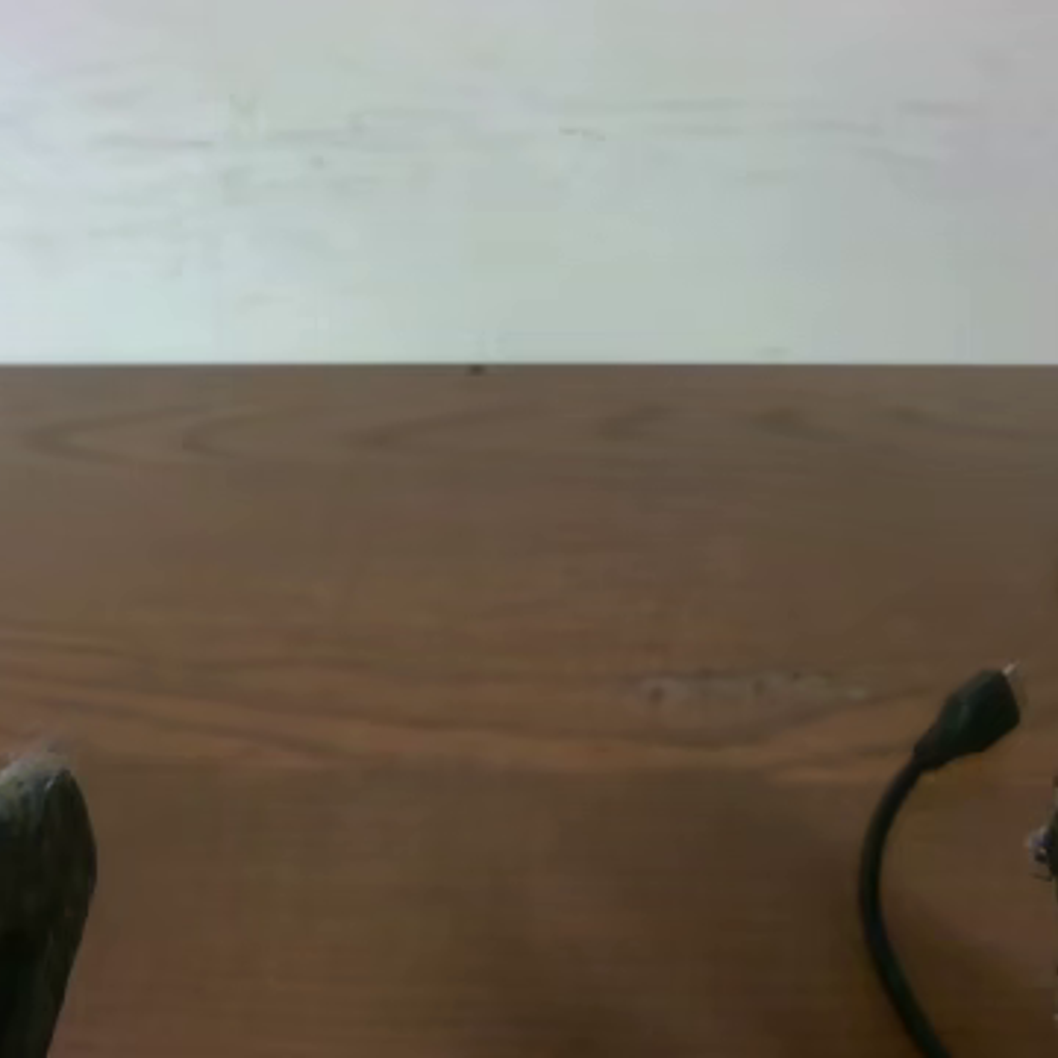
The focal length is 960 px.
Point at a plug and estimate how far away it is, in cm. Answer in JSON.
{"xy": [980, 715], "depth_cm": 32.6}
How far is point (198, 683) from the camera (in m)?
0.37
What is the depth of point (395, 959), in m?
0.27
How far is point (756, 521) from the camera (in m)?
0.46
